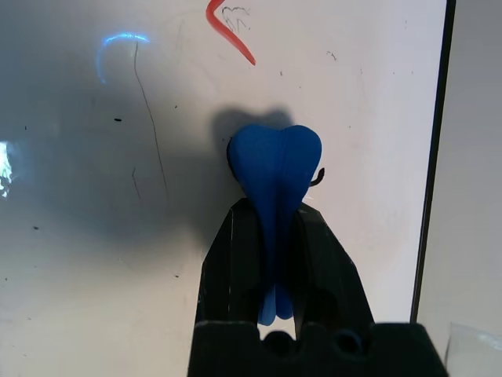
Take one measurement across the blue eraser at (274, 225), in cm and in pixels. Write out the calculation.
Actual size: about 6.8 cm
Endpoints: (274, 128), (274, 317)
Size in the image = 317 - 128 = 189 px
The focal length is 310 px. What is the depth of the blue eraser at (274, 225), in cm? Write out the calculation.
Distance = focal length * actual size / size in the image = 310 * 6.8 / 189 = 11.2 cm
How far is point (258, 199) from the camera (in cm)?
10.7
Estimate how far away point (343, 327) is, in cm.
6.9
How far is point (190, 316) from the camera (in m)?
0.133
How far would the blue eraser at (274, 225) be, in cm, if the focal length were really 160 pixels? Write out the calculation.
Distance = focal length * actual size / size in the image = 160 * 6.8 / 189 = 5.8 cm
